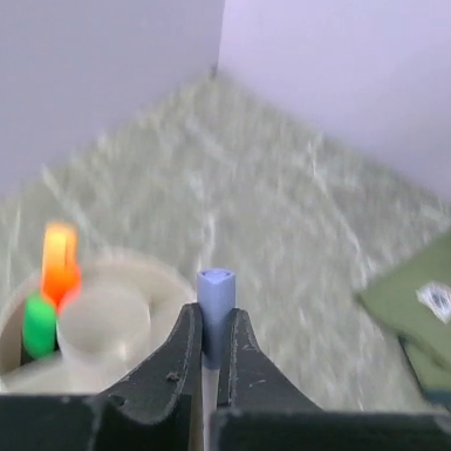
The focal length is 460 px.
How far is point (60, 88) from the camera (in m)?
0.505
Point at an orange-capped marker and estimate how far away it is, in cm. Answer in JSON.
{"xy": [62, 279], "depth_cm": 32.4}
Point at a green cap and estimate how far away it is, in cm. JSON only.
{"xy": [39, 320], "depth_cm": 31.0}
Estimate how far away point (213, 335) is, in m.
0.115
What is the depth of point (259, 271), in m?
0.509
